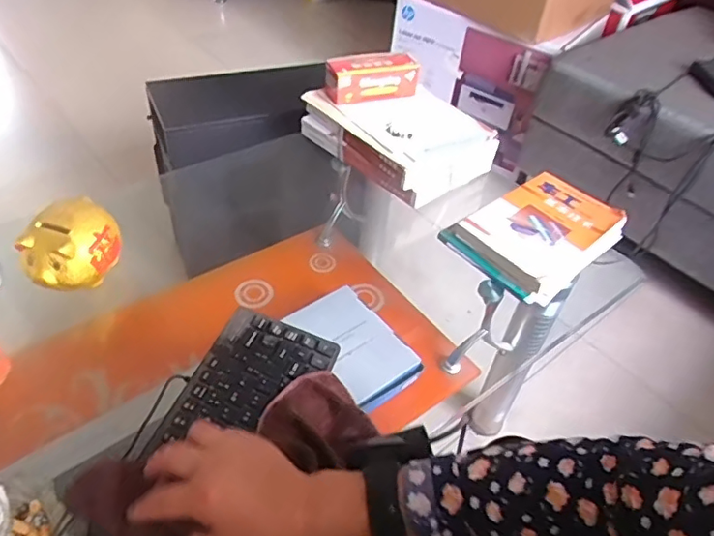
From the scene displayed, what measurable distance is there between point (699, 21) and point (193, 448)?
191.6 centimetres

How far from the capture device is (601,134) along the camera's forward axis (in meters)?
1.392

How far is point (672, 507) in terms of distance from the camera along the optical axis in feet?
0.995

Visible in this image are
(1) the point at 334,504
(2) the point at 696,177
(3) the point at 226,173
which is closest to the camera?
(1) the point at 334,504

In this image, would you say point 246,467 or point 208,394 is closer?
point 246,467

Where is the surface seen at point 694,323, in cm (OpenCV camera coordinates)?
(82.8, 13.7, 135.6)

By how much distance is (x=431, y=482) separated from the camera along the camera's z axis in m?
0.380

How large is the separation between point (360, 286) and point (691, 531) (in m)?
0.688

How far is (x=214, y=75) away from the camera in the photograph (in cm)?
106.3

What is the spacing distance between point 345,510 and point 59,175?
1708mm

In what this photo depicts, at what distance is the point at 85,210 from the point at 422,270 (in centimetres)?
84.4

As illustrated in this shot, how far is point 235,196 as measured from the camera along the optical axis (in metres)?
1.111

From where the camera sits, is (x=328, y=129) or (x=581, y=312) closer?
(x=328, y=129)

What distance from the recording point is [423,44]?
188.1 cm

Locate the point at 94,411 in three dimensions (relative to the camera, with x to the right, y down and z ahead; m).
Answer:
(-0.362, 0.198, 0.762)

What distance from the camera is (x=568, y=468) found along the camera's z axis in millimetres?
353

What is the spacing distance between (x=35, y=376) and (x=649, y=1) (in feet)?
7.721

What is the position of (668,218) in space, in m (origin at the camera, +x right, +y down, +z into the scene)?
(0.739, -0.118, 1.311)

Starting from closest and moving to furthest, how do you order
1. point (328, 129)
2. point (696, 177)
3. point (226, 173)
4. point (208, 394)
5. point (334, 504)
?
point (334, 504)
point (208, 394)
point (328, 129)
point (226, 173)
point (696, 177)

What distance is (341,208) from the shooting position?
1009mm

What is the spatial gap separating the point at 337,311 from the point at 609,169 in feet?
3.131

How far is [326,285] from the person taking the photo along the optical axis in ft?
3.224
